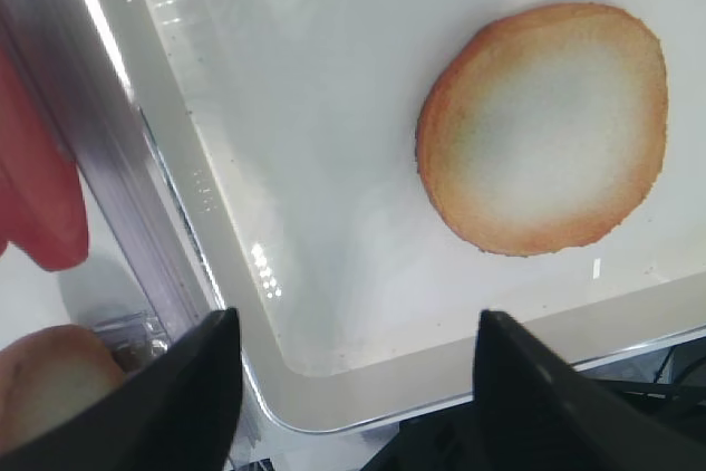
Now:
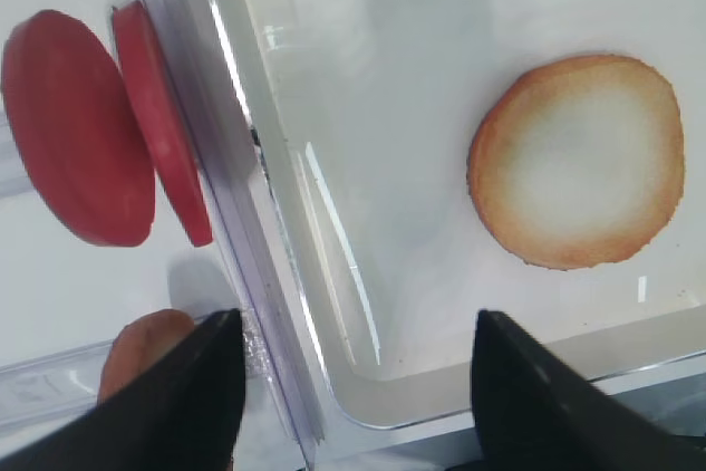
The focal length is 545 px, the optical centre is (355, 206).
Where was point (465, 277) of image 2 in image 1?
[414, 264]
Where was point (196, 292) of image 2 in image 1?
[94, 295]
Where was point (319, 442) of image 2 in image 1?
[254, 444]
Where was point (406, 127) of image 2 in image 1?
[341, 95]
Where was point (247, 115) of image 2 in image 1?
[128, 89]
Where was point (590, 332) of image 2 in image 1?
[550, 314]
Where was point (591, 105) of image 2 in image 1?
[564, 67]
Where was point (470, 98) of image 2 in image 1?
[418, 58]
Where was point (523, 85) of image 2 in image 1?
[483, 42]
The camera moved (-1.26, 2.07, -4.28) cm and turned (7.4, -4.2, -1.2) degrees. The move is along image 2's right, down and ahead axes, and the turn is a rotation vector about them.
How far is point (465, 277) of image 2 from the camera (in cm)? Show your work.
In image 1: (414, 264)
Lens distortion: small
Corrected for the turn = (414, 264) rotated by (-7.4, 4.2, 1.2) degrees = (455, 339)
Shift in y = 339 - 277 = 62 px
Pixels from centre = 339 - 206 = 133 px
Depth = (focal length × move down - pixels from centre × move ahead) / shift = (545 × 2.07 - 133 × (-4.28)) / 62 = (1128.15 - (-569.24)) / 62 = 1697.39 / 62 = 27.4 cm
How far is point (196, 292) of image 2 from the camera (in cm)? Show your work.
In image 1: (94, 295)
Lens distortion: small
Corrected for the turn = (94, 295) rotated by (-7.4, 4.2, 1.2) degrees = (132, 360)
Shift in y = 360 - 292 = 68 px
Pixels from centre = 360 - 206 = 154 px
Depth = (focal length × move down - pixels from centre × move ahead) / shift = (545 × 2.07 - 154 × (-4.28)) / 68 = (1128.15 - (-659.12)) / 68 = 1787.27 / 68 = 26.3 cm
